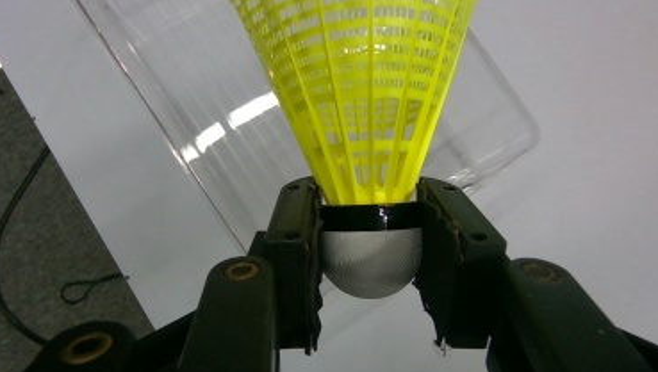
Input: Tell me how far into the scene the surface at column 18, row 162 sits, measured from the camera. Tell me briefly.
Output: Estimated at 34.4 inches.
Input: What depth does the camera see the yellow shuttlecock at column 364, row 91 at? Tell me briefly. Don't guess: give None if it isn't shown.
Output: 2.9 inches from the camera.
